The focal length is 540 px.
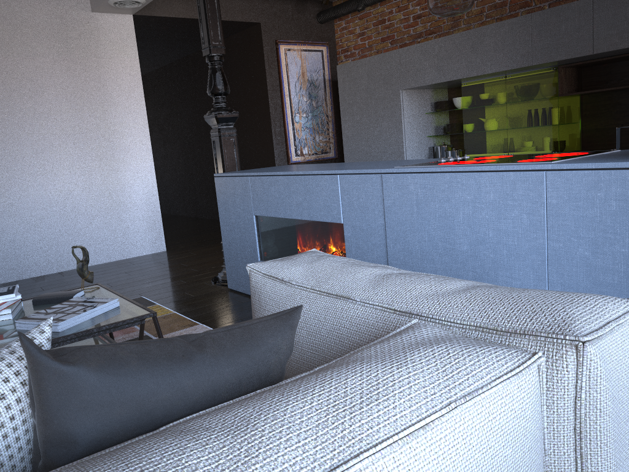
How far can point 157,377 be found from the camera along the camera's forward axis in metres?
0.75

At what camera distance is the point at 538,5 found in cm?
482

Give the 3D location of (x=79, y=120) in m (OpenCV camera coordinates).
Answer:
(-2.26, -1.14, 5.23)

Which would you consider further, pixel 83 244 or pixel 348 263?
pixel 83 244

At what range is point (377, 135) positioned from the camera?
5.71 metres

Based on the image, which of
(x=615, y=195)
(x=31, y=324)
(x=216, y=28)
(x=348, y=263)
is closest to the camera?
(x=348, y=263)

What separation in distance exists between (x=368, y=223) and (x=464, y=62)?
275cm

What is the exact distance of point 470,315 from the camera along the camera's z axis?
1017 millimetres

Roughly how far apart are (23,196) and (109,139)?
3.17 ft

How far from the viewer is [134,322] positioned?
2054mm

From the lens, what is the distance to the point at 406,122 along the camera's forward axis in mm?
5426

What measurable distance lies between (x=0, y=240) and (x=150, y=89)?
5055 mm

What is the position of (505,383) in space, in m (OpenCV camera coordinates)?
(0.27, 0.20, 0.76)

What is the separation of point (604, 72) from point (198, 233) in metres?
4.72

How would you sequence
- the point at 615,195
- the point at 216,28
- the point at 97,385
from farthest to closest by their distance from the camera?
the point at 216,28, the point at 615,195, the point at 97,385

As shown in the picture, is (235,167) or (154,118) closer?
(235,167)

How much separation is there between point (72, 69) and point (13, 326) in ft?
12.5

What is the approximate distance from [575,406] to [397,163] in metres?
2.04

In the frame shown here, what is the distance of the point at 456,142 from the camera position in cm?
578

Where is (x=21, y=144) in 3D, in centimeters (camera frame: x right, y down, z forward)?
(-266, -86, 495)

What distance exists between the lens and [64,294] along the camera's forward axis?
239 centimetres

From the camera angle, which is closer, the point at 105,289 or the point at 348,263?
the point at 348,263

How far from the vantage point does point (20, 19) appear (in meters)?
4.87
